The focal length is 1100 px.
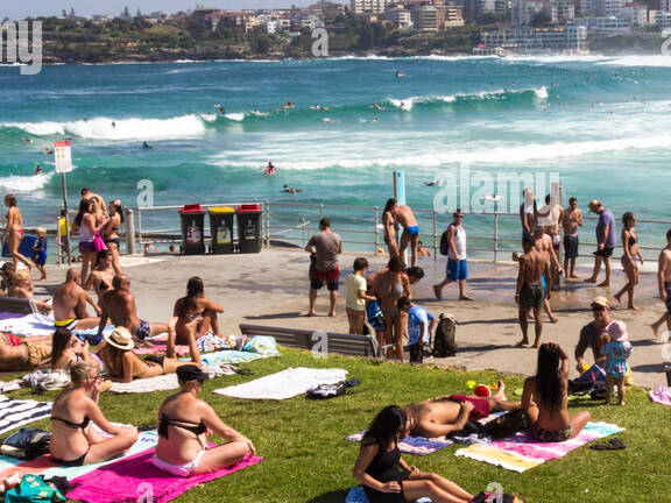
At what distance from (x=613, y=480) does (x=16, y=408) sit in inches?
230

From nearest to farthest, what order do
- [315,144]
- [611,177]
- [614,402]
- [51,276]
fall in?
[614,402] → [51,276] → [611,177] → [315,144]

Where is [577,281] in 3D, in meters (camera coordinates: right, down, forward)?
(4.13, 0.51, 18.57)

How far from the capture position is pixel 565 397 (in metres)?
9.47

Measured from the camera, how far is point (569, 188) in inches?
1632

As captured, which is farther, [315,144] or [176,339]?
[315,144]

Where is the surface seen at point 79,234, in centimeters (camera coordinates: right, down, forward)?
(-462, -31, 2111)

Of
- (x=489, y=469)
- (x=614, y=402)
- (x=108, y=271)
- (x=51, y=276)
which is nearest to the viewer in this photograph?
(x=489, y=469)

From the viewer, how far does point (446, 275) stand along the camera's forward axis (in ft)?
56.1

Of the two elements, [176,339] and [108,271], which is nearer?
[176,339]

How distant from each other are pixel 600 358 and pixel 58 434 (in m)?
5.07

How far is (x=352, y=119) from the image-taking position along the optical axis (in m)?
77.1

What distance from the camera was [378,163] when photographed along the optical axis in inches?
1978

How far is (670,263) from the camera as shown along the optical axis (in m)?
13.7

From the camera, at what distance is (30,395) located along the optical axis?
39.1 ft

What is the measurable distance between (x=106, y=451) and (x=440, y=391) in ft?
11.3

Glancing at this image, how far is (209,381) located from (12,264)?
5620 mm

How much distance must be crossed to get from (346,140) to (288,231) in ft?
115

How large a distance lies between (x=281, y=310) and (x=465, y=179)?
27427 millimetres

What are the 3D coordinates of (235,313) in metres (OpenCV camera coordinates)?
(-1.43, 0.91, 16.53)

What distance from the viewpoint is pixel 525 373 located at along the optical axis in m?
12.5

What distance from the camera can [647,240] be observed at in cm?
2893

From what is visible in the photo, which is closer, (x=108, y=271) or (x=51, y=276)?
(x=108, y=271)
